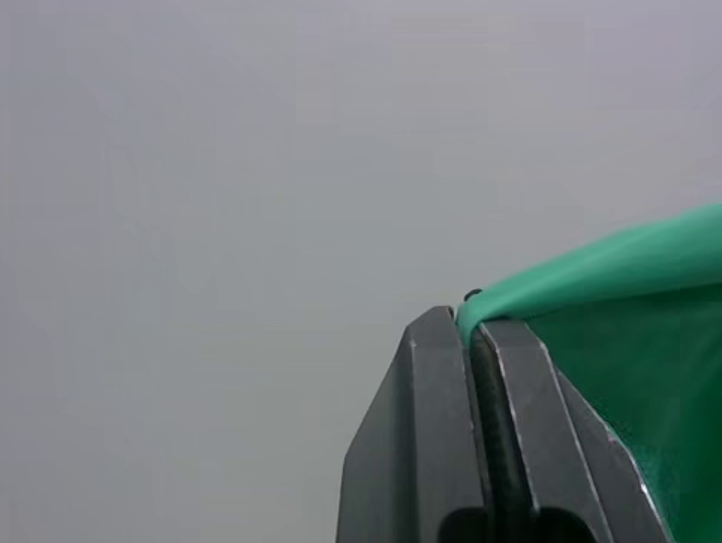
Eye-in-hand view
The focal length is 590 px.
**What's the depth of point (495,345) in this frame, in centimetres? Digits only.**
7.7

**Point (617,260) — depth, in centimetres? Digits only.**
9.5

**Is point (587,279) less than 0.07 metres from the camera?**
no

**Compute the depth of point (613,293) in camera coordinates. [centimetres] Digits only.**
9.7

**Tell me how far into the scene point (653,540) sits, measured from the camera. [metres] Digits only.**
0.058

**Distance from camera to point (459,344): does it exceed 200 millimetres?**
no

